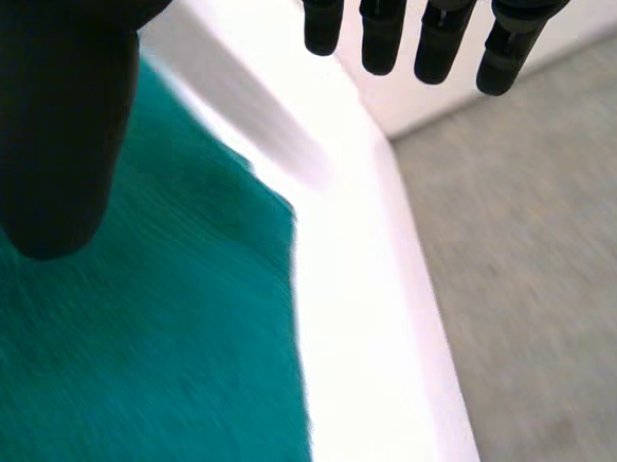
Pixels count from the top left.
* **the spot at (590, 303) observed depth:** 58 cm.
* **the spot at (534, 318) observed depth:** 61 cm.
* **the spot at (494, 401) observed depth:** 59 cm.
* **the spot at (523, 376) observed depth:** 59 cm.
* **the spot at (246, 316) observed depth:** 25 cm.
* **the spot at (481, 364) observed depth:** 62 cm.
